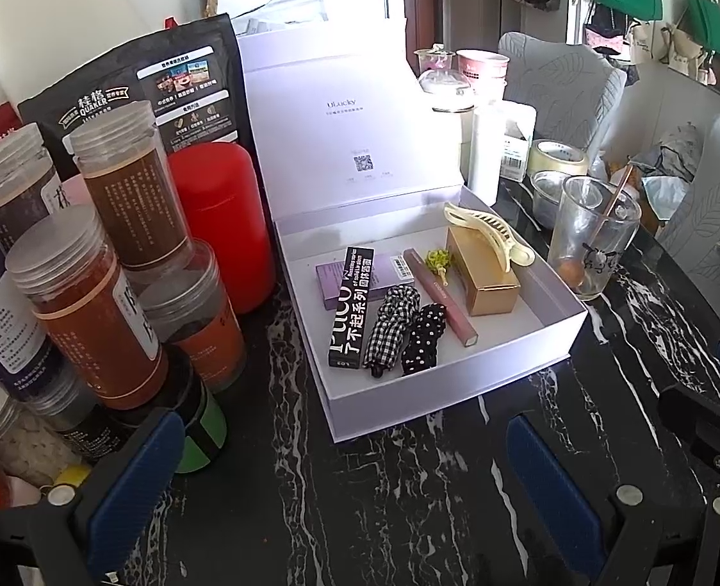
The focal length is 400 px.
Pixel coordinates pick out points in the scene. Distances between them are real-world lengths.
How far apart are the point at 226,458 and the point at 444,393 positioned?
0.173 meters

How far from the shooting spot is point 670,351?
314 millimetres

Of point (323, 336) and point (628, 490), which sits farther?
point (323, 336)

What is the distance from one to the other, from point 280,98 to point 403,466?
16.46 inches

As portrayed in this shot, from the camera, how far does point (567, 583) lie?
7.24 inches

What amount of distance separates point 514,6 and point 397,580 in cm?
326.4

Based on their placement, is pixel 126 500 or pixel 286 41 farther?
pixel 286 41

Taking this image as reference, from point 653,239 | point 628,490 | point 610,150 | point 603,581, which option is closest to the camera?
point 603,581

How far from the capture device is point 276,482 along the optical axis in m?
0.257

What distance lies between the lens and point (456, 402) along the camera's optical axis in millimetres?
300

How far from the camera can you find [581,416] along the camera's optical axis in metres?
0.280

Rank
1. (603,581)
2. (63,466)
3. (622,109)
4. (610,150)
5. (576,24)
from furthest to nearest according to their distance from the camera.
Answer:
(610,150)
(622,109)
(576,24)
(63,466)
(603,581)

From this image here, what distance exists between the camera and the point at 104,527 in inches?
2.30

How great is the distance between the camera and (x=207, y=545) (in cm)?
21.8

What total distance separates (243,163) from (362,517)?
0.292 meters

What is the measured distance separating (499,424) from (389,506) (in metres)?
0.107

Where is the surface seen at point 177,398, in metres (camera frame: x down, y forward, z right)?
(0.066, 0.222, -0.115)

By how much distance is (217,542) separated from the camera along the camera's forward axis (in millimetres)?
220

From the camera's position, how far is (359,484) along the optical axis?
0.839 feet

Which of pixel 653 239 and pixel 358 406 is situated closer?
pixel 358 406

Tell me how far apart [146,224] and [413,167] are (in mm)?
303

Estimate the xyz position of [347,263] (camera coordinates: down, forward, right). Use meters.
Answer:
(-0.028, 0.367, -0.012)

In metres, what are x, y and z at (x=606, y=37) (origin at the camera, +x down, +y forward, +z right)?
(-1.237, 1.329, 1.217)
